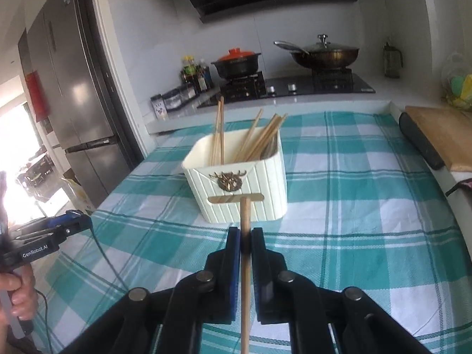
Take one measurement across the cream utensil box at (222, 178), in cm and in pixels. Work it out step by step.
Physical size ≈ 15.6 cm
Endpoints: (188, 183), (284, 171)
Size in pixels = √((284 − 188)² + (183 − 171)²) = 97 px
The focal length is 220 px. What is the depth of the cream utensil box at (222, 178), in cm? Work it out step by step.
Depth = focal length × physical size / size in pixels = 220 × 15.6 / 97 = 35.4 cm
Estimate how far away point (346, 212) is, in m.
0.341
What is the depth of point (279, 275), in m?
0.079
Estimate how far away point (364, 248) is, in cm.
27.6
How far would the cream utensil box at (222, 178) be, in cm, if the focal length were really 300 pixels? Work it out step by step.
Depth = focal length × physical size / size in pixels = 300 × 15.6 / 97 = 48.2 cm
